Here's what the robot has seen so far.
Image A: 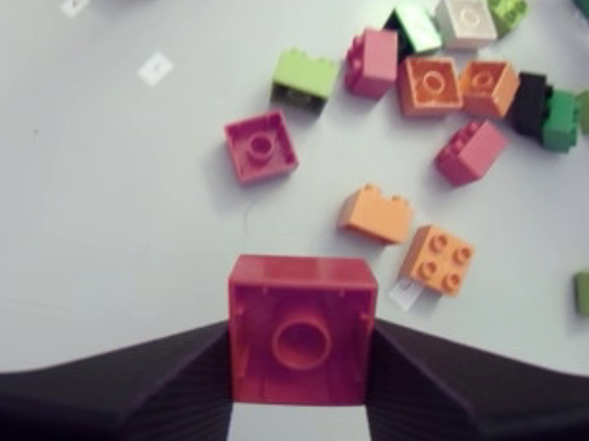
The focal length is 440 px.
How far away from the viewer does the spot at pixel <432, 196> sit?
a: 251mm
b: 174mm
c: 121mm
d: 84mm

a: 251mm

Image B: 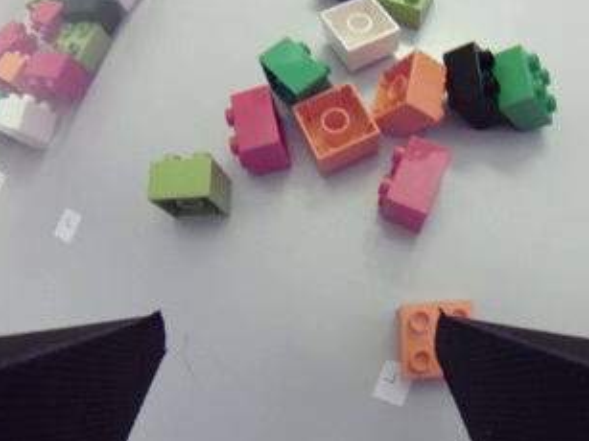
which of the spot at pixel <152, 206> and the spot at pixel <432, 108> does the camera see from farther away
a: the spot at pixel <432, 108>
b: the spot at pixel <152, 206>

b: the spot at pixel <152, 206>

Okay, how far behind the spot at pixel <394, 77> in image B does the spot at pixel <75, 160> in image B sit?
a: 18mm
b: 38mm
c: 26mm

b: 38mm

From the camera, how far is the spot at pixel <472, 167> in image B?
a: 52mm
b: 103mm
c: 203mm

c: 203mm

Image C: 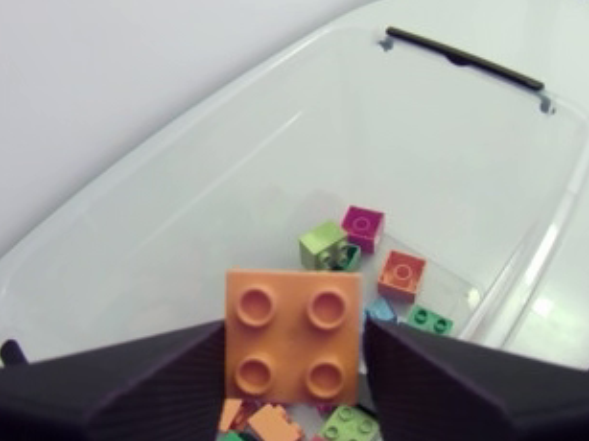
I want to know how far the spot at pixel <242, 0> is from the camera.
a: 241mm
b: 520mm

b: 520mm

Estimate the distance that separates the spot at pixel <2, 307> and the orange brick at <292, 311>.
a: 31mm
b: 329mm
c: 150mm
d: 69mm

c: 150mm

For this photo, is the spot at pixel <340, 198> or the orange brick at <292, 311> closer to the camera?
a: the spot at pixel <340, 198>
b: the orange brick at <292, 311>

b: the orange brick at <292, 311>

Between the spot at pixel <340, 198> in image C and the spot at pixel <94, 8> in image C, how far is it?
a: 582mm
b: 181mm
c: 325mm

c: 325mm

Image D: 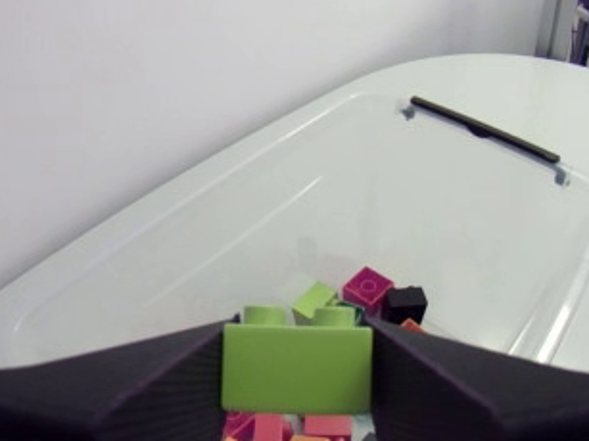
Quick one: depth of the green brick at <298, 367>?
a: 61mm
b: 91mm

b: 91mm

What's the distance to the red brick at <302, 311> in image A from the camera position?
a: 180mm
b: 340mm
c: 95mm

c: 95mm

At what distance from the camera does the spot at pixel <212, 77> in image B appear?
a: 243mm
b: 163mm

a: 243mm

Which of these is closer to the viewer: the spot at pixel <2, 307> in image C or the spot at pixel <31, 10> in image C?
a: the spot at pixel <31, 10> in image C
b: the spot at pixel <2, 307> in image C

b: the spot at pixel <2, 307> in image C

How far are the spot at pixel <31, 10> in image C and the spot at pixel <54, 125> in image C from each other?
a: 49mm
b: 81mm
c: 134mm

c: 134mm

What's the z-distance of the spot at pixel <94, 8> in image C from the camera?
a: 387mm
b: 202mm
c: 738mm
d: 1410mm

a: 387mm

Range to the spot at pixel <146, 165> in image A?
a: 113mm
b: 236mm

b: 236mm

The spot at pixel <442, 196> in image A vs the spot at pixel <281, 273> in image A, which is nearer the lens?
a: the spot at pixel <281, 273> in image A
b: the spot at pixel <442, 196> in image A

a: the spot at pixel <281, 273> in image A

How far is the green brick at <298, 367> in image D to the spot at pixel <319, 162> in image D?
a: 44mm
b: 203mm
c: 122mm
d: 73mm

b: 203mm

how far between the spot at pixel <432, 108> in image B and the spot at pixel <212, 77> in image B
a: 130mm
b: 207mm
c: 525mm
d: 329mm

a: 130mm

